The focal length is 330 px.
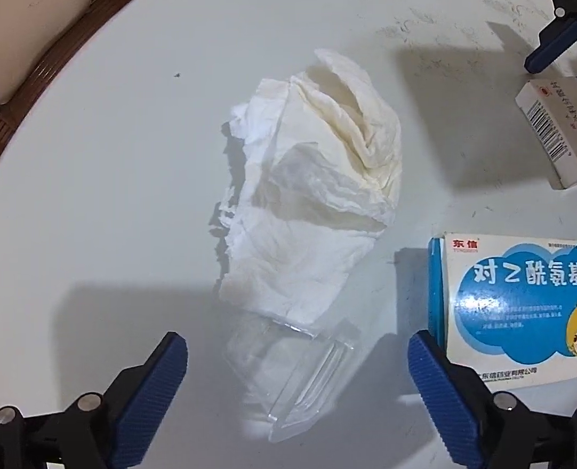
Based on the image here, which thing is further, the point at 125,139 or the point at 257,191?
the point at 125,139

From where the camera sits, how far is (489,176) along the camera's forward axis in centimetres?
13.4

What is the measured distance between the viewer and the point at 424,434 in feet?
0.349

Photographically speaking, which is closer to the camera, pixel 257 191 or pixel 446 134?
pixel 257 191

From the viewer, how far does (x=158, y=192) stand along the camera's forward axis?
0.149 meters

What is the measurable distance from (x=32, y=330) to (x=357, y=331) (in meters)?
0.174

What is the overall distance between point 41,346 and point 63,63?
2.298ft

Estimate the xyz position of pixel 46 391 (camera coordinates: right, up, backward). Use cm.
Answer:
(-13.3, -8.3, -12.6)

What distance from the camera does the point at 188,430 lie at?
0.117 metres

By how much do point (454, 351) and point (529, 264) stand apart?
0.149 ft

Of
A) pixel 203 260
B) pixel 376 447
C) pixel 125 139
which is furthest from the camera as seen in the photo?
pixel 125 139

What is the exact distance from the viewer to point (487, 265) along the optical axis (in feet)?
0.333

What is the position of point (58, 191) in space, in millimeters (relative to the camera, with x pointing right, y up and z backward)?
(-137, 27, -159)

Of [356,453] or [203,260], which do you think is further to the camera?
[203,260]

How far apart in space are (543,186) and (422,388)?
0.121 metres

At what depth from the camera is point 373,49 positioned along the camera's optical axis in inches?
6.36

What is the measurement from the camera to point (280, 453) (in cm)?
11.1

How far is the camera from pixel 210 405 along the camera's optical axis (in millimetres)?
119

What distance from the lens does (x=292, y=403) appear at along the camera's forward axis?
0.117 meters

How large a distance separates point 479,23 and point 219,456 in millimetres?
295

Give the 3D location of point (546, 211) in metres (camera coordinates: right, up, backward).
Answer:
(0.128, 0.013, -0.126)

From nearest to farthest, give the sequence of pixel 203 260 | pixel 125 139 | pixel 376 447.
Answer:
pixel 376 447, pixel 203 260, pixel 125 139

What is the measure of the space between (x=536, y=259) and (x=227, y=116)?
0.507ft
